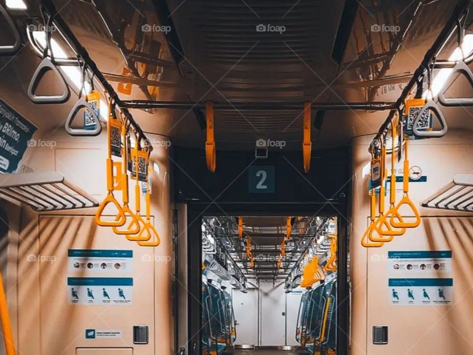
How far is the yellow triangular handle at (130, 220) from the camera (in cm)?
382.0
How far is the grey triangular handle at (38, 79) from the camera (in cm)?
226.8
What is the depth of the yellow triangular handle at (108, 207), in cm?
337.9
